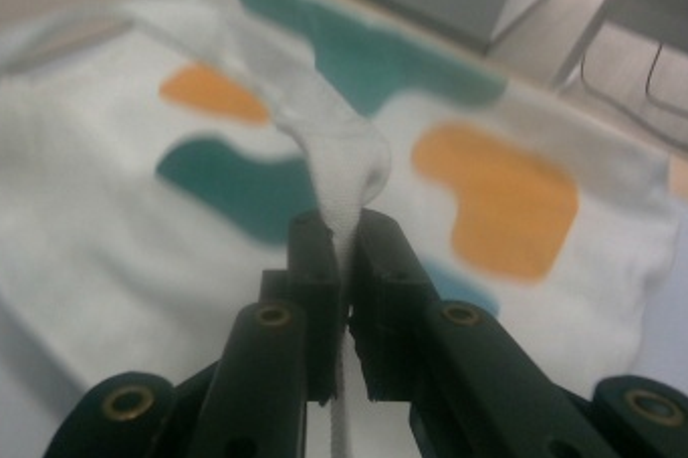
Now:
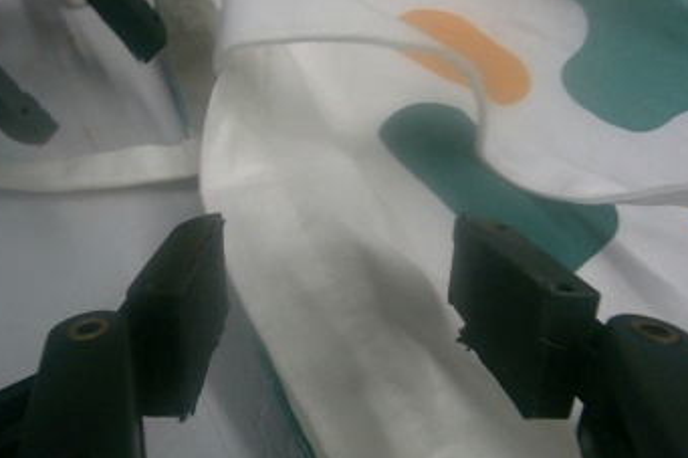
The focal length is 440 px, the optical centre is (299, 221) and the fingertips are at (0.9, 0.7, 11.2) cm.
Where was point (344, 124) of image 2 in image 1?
[120, 167]
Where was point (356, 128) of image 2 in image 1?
[132, 169]
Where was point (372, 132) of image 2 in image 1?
[148, 170]
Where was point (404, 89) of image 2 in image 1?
[178, 129]
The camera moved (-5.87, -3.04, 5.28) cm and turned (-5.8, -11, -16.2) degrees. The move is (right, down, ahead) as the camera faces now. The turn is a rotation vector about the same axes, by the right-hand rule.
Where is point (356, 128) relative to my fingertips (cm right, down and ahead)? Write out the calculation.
Same point in image 1: (132, 169)
Lens distortion: small
Without the rotation = (132, 169) rotated by (5.8, 11, 16.2) degrees = (246, 95)
Shift in x = 246 - 356 = -110 px
Pixels from centre = 246 - 299 = -53 px
Depth = (focal length * move right - pixels from centre * move ahead) / shift = (440 * (-5.87) - (-53) * 5.28) / (-110) = (-2582.8 - (-279.84)) / (-110) = -2302.96 / (-110) = 20.9 cm
Right of the camera = (x - centre x) * depth / focal length = (356 - 299) * 20.9 / 440 = 2.7 cm
Down from the camera = (y - centre y) * depth / focal length = (128 - 221) * 20.9 / 440 = -4.4 cm
From the fingertips = (right, down, depth) - fingertips = (2.7, -4.4, 20.9) - (0.9, 0.7, 11.2) = (1.8, -5.1, 9.7) cm
Between the fingers? no
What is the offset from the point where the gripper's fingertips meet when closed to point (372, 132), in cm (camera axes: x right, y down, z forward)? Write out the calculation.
Same point in image 1: (148, 170)
Lens distortion: small
Without the rotation = (148, 170) rotated by (5.8, 11, 16.2) degrees = (260, 100)
Shift in x = 260 - 372 = -112 px
Pixels from centre = 260 - 299 = -39 px
Depth = (focal length * move right - pixels from centre * move ahead) / shift = (440 * (-5.87) - (-39) * 5.28) / (-112) = (-2582.8 - (-205.92)) / (-112) = -2376.88 / (-112) = 21.2 cm
Right of the camera = (x - centre x) * depth / focal length = (372 - 299) * 21.2 / 440 = 3.5 cm
Down from the camera = (y - centre y) * depth / focal length = (132 - 221) * 21.2 / 440 = -4.3 cm
From the fingertips = (right, down, depth) - fingertips = (3.5, -4.3, 21.2) - (0.9, 0.7, 11.2) = (2.6, -5.0, 10.0) cm
Between the fingers? no
